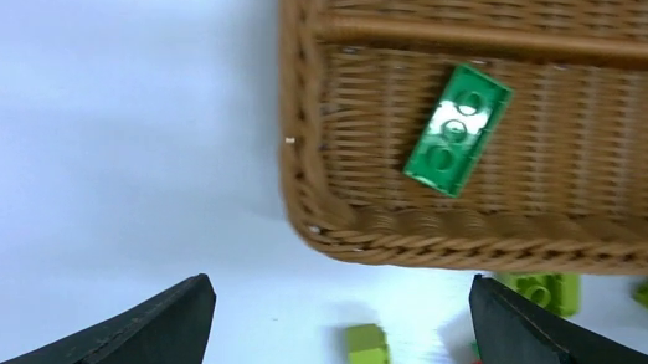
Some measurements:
The gap between the jaw tips and the yellow-green brick at (x=366, y=345) is about 5.7 inches.
Along the tool axis, the brown wicker tray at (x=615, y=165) sits beyond the tool tip by 5.0 inches.
In the left-right direction, the brown wicker tray is displaced from the claw by 6.2 inches to the right.
